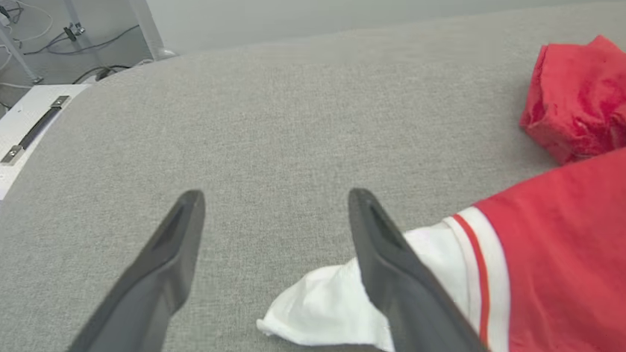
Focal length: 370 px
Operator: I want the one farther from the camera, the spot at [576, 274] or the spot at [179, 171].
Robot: the spot at [179, 171]
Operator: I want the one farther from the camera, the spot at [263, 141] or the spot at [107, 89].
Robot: the spot at [107, 89]
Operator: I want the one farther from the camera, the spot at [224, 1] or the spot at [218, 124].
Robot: the spot at [224, 1]
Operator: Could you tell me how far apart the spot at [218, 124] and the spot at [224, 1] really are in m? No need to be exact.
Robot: about 0.39 metres
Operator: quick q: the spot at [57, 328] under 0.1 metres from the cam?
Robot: no
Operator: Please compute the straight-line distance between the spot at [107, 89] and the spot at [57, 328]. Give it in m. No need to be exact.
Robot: about 0.28 metres
